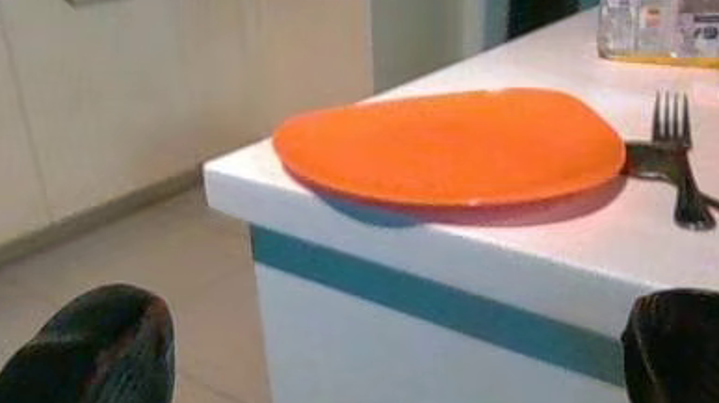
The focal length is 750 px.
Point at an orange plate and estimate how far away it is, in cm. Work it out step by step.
Position in the image: (511, 145)
Edges: (284, 159), (621, 141)
Apparent size = √((621 - 284)² + (159 - 141)²) = 337 px
Real size ≈ 21.9 cm
Distance from the camera = focal length × real size / apparent size = 750 × 21.9 / 337 = 48.7 cm
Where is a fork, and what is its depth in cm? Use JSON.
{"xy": [671, 121], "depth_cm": 53.6}
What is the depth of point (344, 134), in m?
0.537
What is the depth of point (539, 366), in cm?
40.8
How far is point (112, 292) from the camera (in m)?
0.094
